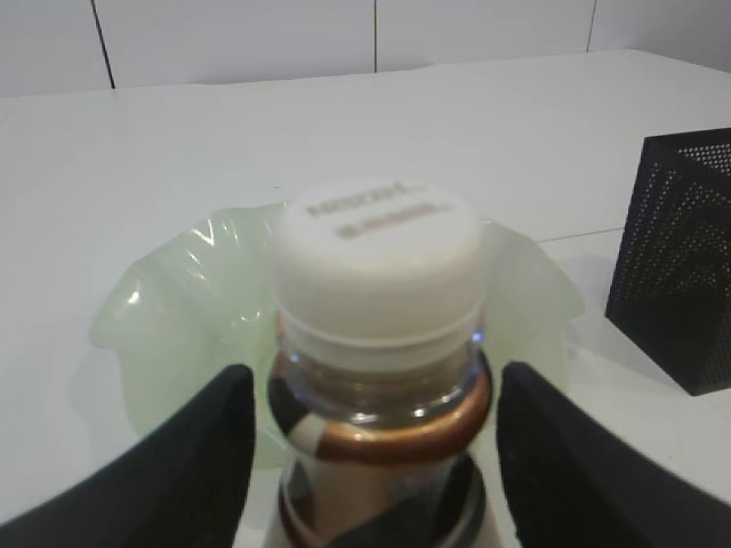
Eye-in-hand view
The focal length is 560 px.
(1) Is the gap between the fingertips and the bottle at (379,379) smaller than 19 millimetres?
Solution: no
